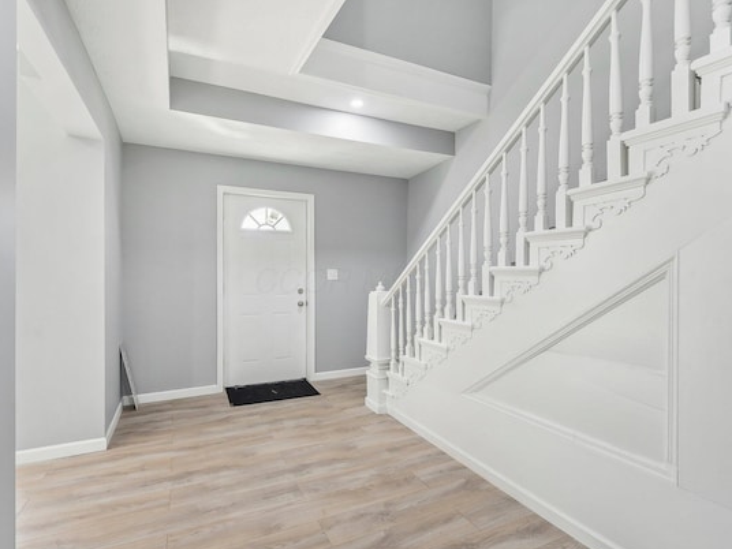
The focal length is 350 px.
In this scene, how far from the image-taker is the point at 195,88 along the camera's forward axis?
8.42 feet

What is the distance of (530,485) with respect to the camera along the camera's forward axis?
6.17 feet

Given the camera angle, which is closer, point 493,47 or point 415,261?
point 415,261

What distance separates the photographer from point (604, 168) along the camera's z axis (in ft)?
8.15

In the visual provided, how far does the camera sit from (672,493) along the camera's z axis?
1.39 metres

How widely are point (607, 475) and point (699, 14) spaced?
252 centimetres

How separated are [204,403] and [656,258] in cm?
337

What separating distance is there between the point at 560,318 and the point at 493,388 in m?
0.61

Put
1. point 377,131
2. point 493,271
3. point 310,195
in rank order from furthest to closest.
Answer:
point 310,195 → point 377,131 → point 493,271

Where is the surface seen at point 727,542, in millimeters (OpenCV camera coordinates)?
(1210, 907, 1265)

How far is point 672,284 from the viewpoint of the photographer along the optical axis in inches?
55.0

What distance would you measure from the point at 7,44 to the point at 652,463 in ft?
8.35

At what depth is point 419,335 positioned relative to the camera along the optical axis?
9.22 feet

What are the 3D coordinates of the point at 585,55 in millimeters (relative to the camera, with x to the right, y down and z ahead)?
(1004, -1013, 1720)

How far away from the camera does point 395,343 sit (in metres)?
3.15

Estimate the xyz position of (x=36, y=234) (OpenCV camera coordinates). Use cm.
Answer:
(-210, -25, 208)

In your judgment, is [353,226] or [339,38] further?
[353,226]

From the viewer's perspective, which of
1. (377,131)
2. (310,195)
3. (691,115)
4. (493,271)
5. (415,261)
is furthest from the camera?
(310,195)

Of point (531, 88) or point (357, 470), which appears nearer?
point (357, 470)

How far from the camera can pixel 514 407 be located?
199 centimetres

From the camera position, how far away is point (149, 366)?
3.13m

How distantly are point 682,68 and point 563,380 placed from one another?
4.42ft

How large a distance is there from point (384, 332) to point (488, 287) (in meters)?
1.19
